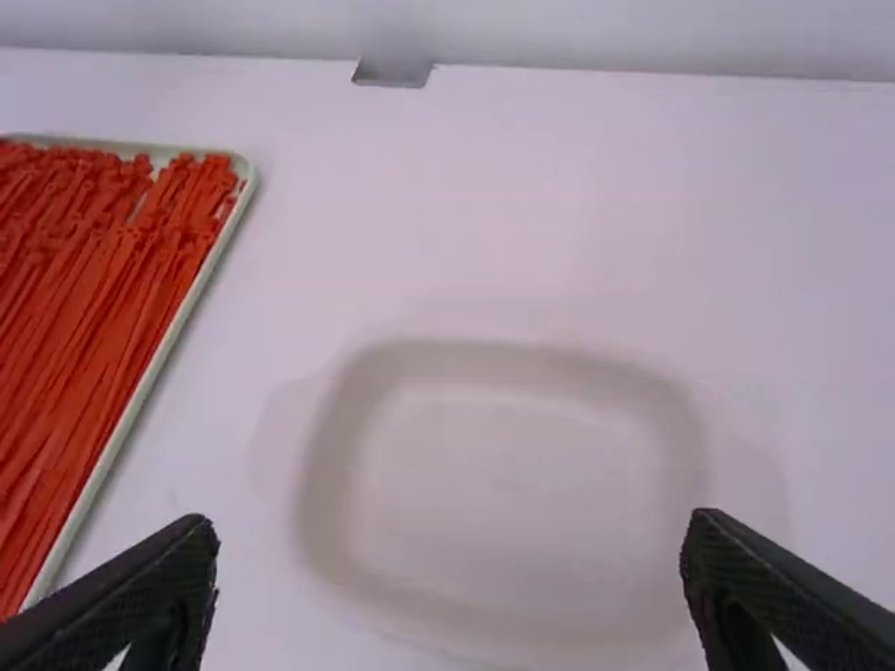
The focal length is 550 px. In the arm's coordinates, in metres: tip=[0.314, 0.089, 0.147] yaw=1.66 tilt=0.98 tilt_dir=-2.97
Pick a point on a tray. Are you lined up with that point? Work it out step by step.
Tray: at (160, 153)
Going straight down, the gripper lands at: (503, 612)
Gap right in the image ≈ -0.255 m
Gap up in the image ≈ 0.331 m
Image right, in the arm's axes = (cos(yaw), sin(yaw)) = (cos(1.66), sin(1.66)) = (-0.089, 0.996)
Image up, in the arm's axes = (-sin(yaw), cos(yaw)) = (-0.996, -0.089)
Move = gap right × image right + gap up × image up = -0.255 × (-0.089, 0.996) + 0.331 × (-0.996, -0.089) = (-0.307, -0.283) m
Goal = tip + move = (0.314, 0.089) + (-0.307, -0.283) = (0.007, -0.194) m
Length of the move = √((-0.307)² + (-0.283)²) = 0.418 m
Lined up (within 0.02 m)? 0.418 ≥ 0.02, so no
